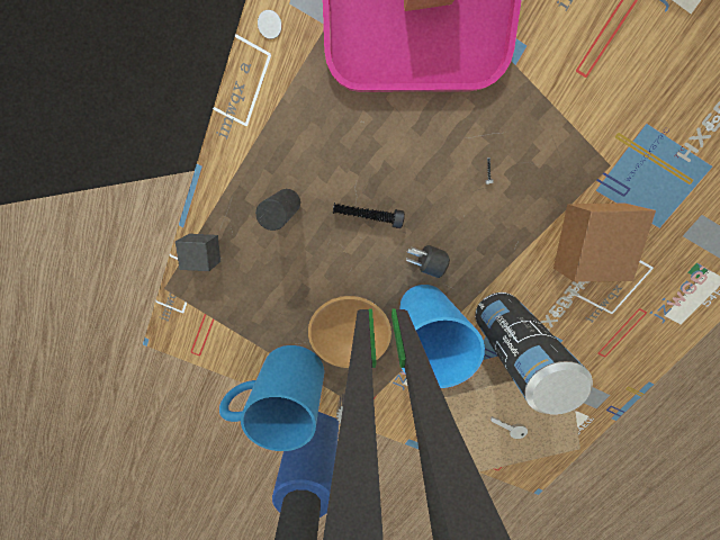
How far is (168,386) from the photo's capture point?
1.557 metres

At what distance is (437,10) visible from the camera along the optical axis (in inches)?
10.80

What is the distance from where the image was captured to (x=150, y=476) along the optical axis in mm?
1786

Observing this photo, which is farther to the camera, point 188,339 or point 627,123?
point 188,339

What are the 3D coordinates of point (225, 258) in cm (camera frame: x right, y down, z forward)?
(-14.9, -1.3, 36.0)

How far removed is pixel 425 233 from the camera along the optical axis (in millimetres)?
349

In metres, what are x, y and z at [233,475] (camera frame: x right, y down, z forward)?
(-0.693, 1.124, 1.780)

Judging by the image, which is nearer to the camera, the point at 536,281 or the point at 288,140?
the point at 288,140

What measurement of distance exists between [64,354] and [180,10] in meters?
1.567

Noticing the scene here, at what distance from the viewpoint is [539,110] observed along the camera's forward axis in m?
0.305

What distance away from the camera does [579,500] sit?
184.3 centimetres

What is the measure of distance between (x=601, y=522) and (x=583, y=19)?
8.732 ft

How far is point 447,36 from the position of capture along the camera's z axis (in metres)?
0.281

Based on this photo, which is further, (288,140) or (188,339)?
(188,339)

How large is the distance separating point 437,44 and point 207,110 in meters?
0.968

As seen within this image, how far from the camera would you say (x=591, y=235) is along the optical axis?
1.013 feet

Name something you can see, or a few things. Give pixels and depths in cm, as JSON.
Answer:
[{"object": "can", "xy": [533, 356], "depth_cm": 26.9}, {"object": "block", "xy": [198, 252], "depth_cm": 32.5}, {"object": "bolt", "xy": [372, 214], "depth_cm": 32.8}, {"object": "cylinder", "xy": [278, 209], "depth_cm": 27.2}, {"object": "cup", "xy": [443, 338], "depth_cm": 35.5}, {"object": "charger", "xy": [431, 260], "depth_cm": 32.5}]

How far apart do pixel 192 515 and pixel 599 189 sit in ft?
8.236
